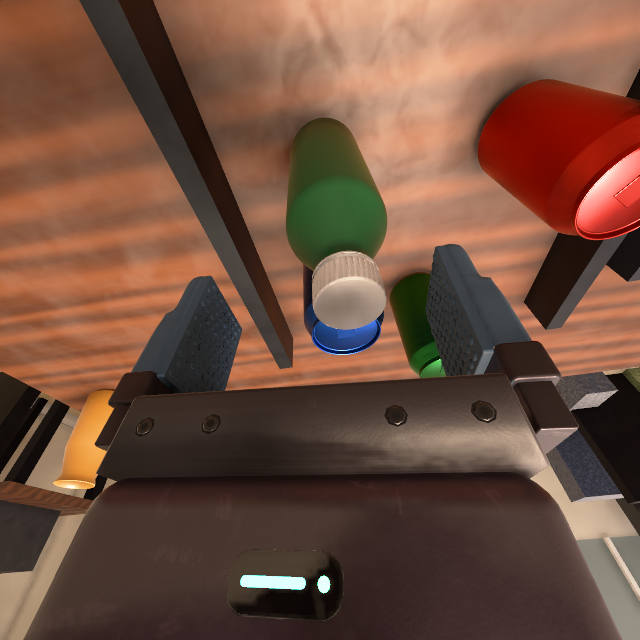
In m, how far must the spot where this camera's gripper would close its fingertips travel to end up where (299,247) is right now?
0.030

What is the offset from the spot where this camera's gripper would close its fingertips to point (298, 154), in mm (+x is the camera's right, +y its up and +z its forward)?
(-16, 94, 48)

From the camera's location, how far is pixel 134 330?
1.248 ft

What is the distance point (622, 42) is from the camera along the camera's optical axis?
0.192 m

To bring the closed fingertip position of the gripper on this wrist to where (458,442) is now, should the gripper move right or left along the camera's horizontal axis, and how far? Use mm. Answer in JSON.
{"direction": "right", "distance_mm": 25}

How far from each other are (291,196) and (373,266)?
0.224 ft

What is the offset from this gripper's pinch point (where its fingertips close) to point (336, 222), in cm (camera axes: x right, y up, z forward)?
(0.6, 3.2, -0.5)

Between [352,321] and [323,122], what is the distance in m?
0.165

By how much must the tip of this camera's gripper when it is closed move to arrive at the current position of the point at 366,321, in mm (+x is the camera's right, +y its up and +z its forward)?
(18, -13, -11)

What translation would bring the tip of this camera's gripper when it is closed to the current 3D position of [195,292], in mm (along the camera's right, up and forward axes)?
(-54, -1, -14)

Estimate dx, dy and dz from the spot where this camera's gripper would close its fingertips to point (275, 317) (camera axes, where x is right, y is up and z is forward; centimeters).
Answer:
(-5.5, -0.9, 19.9)

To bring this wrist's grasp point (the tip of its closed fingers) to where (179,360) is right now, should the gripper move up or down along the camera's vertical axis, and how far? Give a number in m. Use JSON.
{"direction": "down", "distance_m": 0.026}

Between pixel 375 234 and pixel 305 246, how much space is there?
34 millimetres

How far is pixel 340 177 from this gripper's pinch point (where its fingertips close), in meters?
0.056

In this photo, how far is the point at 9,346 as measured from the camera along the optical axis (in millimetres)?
392

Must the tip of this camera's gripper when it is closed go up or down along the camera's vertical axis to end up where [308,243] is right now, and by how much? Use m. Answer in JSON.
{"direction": "up", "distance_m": 0.024}

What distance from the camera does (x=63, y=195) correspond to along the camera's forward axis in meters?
0.247

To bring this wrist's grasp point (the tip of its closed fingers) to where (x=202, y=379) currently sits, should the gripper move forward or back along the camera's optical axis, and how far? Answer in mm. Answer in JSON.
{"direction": "back", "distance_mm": 21}

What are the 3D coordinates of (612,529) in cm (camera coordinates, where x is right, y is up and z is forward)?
(152.0, -108.9, 144.6)

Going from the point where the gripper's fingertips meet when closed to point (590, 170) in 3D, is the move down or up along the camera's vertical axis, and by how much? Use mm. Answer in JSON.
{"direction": "up", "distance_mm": 64}
